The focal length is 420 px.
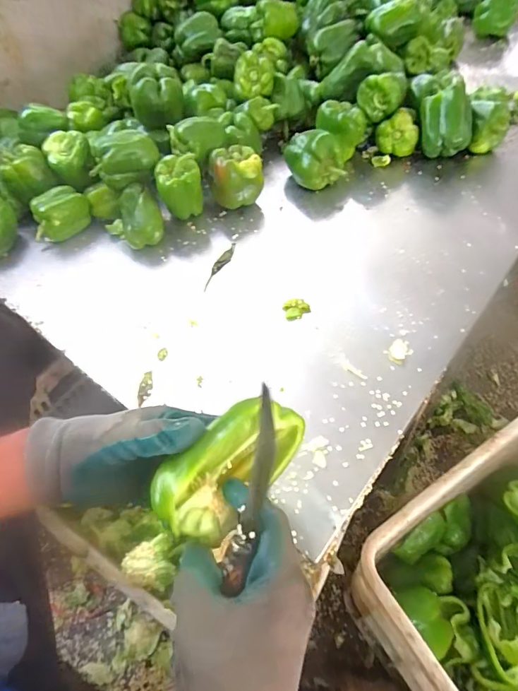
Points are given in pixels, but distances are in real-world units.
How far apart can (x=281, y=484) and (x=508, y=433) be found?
0.35m

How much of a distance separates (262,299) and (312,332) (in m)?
0.10

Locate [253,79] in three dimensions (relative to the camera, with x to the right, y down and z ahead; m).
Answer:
(-0.011, -0.537, 0.843)

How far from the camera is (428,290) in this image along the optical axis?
0.61m

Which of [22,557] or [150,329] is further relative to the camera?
[150,329]

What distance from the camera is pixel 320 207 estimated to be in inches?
30.30

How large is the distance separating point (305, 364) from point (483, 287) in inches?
11.50

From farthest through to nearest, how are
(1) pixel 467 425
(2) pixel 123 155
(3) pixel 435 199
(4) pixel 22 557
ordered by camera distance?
(1) pixel 467 425 > (3) pixel 435 199 > (2) pixel 123 155 > (4) pixel 22 557

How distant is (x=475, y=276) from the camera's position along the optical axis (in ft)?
2.04

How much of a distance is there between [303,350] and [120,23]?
1.04 metres

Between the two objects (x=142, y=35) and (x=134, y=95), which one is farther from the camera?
(x=142, y=35)

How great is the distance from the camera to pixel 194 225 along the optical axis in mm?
756

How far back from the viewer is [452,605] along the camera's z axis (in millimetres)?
581

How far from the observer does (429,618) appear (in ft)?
1.78

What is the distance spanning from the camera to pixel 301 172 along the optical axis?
0.77 meters

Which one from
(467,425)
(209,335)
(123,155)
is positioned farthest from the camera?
(467,425)

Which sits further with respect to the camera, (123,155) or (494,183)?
(494,183)

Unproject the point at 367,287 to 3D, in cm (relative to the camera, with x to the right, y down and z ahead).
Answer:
(16.2, -8.7, 62.5)

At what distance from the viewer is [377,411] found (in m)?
0.50

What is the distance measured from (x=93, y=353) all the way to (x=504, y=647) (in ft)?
2.15

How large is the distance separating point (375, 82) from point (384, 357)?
581 millimetres

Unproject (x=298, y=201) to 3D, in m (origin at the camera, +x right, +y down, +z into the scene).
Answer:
(0.073, -0.269, 0.781)

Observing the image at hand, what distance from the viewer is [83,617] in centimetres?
71.2
